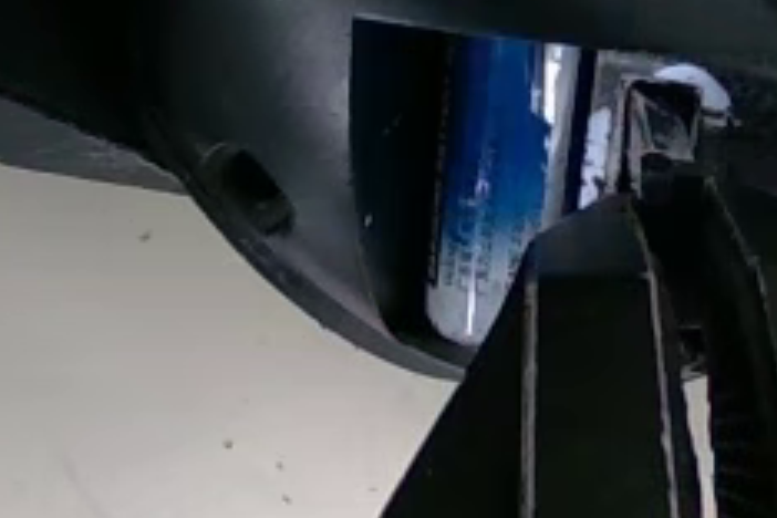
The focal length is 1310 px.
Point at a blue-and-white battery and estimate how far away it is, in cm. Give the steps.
Position in the image: (509, 101)
Edge pixels: (440, 187), (562, 199)
Size in pixels = √((562 − 440)² + (199 − 187)²) = 123 px
Actual size ≈ 1.1 cm
Depth = focal length × actual size ÷ size in pixels = 1310 × 1.1 ÷ 123 = 11.7 cm
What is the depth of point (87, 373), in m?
0.16
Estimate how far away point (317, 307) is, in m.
0.12
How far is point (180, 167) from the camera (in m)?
0.12
